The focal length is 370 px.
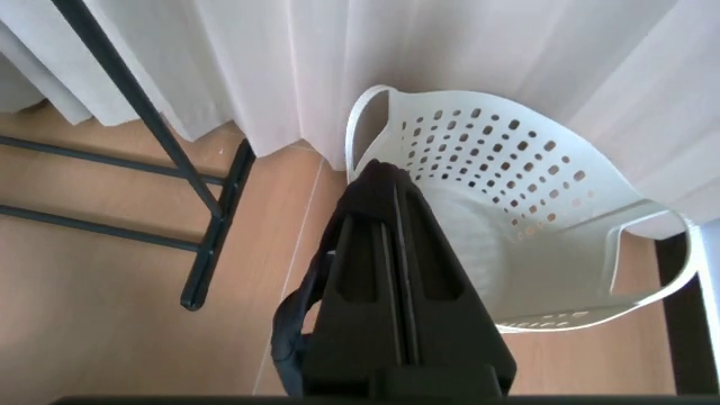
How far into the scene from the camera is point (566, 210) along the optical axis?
2.196 ft

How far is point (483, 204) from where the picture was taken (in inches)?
33.68

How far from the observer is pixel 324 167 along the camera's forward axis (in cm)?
93.1

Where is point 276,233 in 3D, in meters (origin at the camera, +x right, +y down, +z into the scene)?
(-0.187, 0.072, 0.848)

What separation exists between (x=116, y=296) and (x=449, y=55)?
79.8cm

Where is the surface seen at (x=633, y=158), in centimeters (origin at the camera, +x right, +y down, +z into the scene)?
(49.5, -7.9, 65.2)

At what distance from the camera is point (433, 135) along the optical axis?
71.1 cm

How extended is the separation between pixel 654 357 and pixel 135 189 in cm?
123.4

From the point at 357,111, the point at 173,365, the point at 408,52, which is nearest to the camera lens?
the point at 357,111

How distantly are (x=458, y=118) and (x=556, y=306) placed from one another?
361mm

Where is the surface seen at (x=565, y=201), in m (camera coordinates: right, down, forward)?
(0.380, 0.000, 0.669)

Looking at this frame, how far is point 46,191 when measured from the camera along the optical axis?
85.0cm

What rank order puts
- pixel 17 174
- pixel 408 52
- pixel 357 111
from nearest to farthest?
1. pixel 357 111
2. pixel 408 52
3. pixel 17 174

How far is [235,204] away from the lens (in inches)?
33.97

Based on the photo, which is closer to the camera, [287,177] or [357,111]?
[357,111]

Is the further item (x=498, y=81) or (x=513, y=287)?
(x=513, y=287)

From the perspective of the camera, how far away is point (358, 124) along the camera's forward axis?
0.513m

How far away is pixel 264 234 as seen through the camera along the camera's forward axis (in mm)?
845

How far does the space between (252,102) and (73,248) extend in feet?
1.692

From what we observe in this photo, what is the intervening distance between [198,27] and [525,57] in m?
0.515

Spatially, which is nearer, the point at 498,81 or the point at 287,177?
the point at 498,81

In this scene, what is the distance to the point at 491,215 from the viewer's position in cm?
85.3

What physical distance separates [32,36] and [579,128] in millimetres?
987
